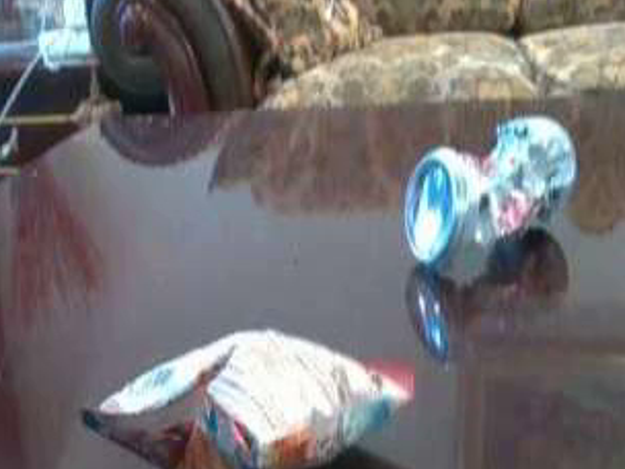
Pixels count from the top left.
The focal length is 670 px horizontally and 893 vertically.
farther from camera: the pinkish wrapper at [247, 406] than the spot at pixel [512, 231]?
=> no
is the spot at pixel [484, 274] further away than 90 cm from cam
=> no
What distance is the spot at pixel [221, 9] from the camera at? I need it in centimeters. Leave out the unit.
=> 124.9
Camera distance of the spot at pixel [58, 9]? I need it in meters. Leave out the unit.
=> 1.641
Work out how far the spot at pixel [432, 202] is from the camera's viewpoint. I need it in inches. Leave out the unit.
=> 16.1
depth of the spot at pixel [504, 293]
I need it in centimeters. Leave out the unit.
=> 38.6
